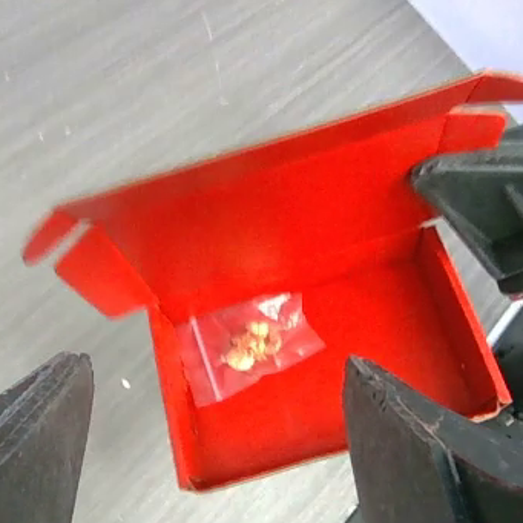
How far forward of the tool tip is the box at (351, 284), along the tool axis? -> 9.3 centimeters
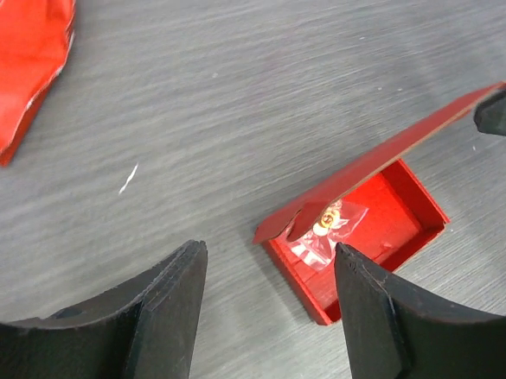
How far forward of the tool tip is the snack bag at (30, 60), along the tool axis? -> 15.1 centimeters
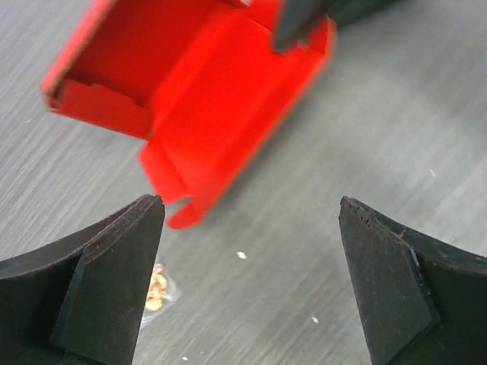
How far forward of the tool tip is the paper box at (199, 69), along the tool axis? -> 13.1 centimeters
